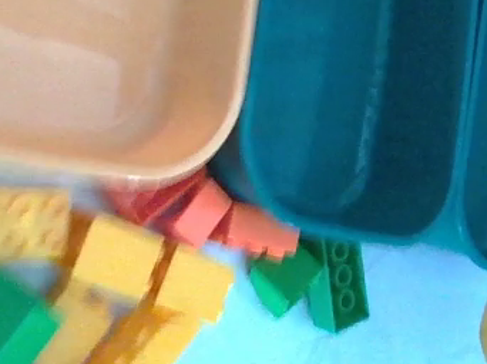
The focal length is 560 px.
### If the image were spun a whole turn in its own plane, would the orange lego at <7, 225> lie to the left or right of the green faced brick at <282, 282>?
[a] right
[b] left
b

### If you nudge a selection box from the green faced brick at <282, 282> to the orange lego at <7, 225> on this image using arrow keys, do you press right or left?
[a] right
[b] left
b

